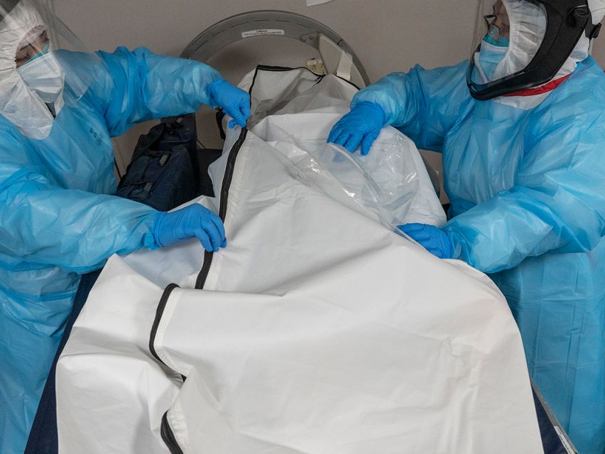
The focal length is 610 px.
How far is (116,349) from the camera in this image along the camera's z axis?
90cm

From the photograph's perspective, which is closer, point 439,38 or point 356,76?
point 356,76

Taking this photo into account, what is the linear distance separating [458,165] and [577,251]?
35 centimetres

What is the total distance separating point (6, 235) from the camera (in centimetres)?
123

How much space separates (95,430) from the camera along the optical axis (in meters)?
0.87

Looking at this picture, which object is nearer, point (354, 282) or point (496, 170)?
point (354, 282)

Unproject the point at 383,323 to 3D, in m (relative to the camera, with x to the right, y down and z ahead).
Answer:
(0.12, 0.14, 0.89)

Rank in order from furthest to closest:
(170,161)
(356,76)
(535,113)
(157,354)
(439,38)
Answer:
(439,38), (356,76), (170,161), (535,113), (157,354)

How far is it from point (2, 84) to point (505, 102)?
3.67 ft

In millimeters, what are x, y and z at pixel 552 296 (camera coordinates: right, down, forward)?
(567, 159, 1402)

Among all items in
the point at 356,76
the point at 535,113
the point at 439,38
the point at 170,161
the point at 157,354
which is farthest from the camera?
the point at 439,38

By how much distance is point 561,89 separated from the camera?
51.5 inches

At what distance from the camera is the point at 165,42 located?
2.22m

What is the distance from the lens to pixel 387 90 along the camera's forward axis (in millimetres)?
1533

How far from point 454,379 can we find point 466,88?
35.9 inches

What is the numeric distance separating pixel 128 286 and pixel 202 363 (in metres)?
0.21

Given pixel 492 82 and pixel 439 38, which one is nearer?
pixel 492 82

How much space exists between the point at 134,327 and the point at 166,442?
0.24 m

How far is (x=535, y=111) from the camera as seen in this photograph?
132 centimetres

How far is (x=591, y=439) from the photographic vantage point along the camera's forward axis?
1.58m

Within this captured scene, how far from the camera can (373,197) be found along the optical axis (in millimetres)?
1267

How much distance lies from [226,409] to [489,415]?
368 mm

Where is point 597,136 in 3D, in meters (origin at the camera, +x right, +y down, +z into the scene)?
(0.58, -0.18, 1.23)
